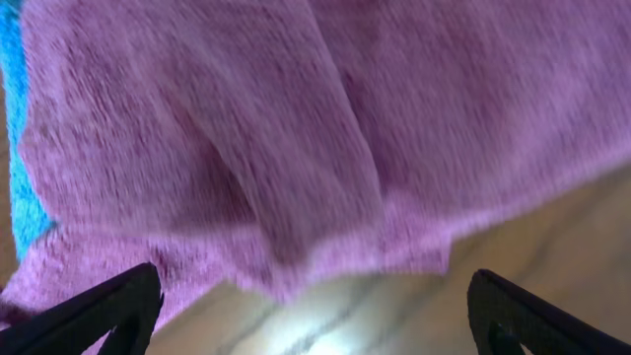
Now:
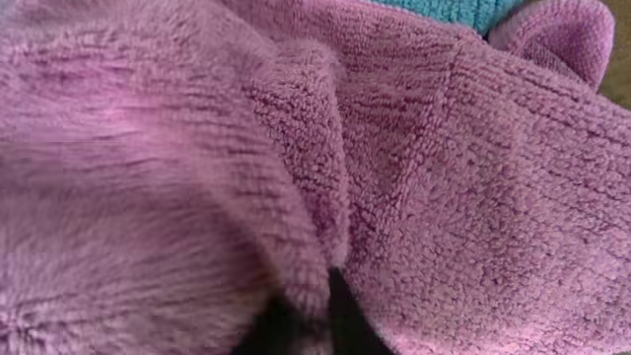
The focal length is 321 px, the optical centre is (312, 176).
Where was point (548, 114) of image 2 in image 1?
out of view
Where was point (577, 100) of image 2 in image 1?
out of view
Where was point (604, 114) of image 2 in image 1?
out of view
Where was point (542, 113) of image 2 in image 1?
out of view
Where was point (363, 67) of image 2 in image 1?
out of view
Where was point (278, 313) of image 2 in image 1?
on the gripper
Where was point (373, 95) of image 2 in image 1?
out of view
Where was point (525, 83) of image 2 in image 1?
out of view
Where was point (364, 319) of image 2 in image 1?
on the gripper
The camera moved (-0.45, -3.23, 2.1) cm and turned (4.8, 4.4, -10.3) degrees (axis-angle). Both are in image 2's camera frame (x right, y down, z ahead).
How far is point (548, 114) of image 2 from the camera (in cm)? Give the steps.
Match in image 1: out of view, so can't triangulate
Depth by eye ≈ 9.3 cm
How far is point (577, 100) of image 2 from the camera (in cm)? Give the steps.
Match in image 1: out of view, so can't triangulate
Depth by eye ≈ 9.2 cm
